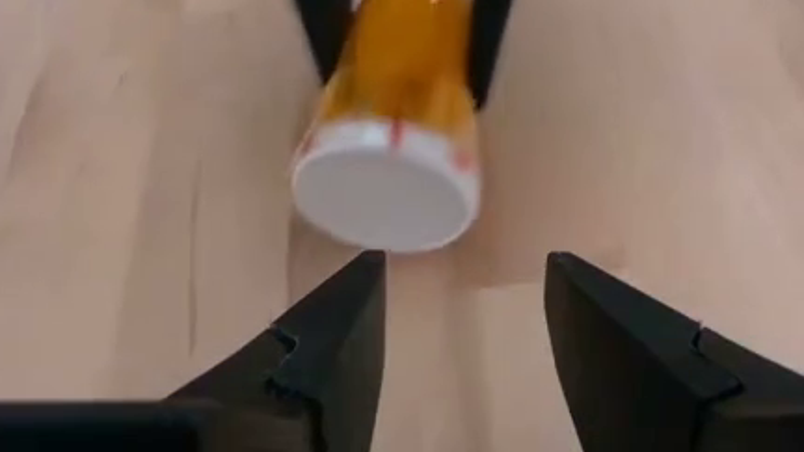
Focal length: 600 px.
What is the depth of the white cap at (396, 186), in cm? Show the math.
True span ≈ 4.2 cm
Opposite edges: (292, 175), (479, 196)
Apparent span = √((479 − 292)² + (196 − 175)²) = 188 px
Depth = focal length × true span / apparent span = 600 × 4.2 / 188 = 13.4 cm
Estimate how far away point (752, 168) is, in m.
0.176
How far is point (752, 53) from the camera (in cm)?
20.0
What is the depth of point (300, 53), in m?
0.207
